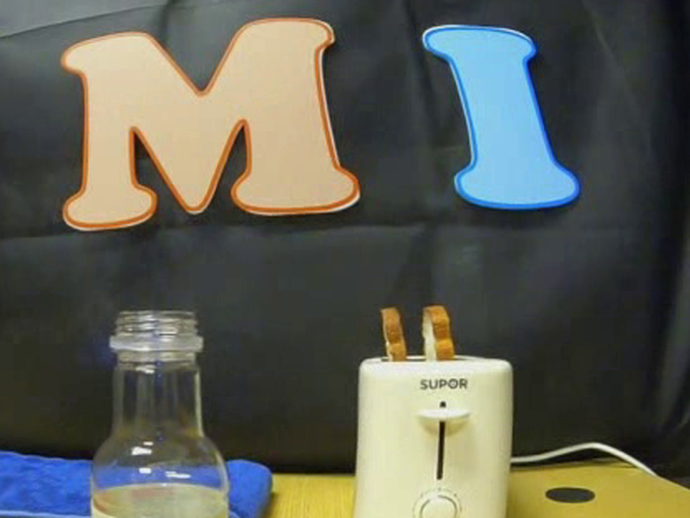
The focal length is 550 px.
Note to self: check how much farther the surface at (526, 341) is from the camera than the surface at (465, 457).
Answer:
10.3 inches
